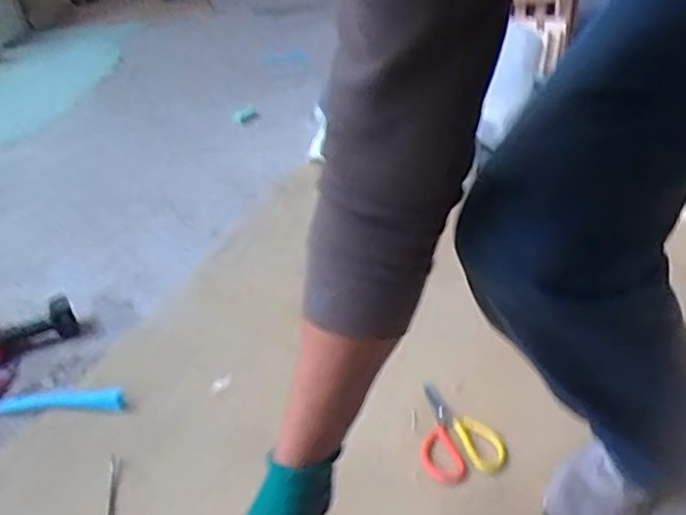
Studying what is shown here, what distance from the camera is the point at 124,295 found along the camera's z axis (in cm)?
124.0

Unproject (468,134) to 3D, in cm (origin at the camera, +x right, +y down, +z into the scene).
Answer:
(8.1, -8.0, 38.1)

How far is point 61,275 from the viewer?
1.23m

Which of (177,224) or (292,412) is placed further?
(177,224)

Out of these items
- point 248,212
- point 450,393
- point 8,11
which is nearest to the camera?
point 450,393

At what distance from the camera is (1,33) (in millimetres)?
2393

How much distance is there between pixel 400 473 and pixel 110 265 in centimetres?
80.6

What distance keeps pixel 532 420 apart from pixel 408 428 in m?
0.18

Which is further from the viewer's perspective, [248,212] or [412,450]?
[248,212]

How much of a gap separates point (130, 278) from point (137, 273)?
0.02 metres

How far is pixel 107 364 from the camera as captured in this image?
1.07 metres

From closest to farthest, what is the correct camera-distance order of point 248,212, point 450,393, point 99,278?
point 450,393
point 99,278
point 248,212

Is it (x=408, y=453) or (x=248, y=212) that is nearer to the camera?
(x=408, y=453)

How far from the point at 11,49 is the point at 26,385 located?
1849 millimetres

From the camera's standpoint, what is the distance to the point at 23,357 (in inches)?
42.59

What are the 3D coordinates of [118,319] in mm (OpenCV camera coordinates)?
(-434, 120, 1185)

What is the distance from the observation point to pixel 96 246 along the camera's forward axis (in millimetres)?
1414

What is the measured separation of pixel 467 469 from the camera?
31.13 inches

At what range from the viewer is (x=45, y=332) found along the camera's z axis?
1.12 meters

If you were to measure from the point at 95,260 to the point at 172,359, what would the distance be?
394 mm

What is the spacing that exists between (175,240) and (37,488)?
27.72 inches

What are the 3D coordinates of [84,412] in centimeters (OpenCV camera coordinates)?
(-39.7, 23.9, 94.3)

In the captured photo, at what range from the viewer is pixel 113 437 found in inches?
35.21
